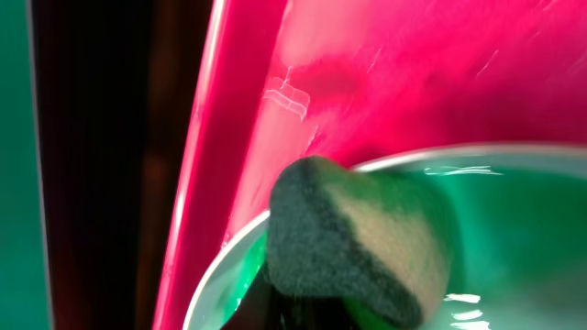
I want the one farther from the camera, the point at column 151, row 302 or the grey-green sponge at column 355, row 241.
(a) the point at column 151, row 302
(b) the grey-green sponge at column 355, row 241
(a)
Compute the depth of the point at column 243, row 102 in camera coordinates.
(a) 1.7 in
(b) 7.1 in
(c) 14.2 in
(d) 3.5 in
(d)
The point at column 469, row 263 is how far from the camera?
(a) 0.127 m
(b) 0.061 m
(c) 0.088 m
(c)
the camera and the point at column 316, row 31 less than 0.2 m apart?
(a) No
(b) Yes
(b)
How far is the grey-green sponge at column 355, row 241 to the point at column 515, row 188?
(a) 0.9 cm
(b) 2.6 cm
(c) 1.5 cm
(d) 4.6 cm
(d)
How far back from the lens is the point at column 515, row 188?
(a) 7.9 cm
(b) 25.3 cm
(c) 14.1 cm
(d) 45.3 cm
(a)
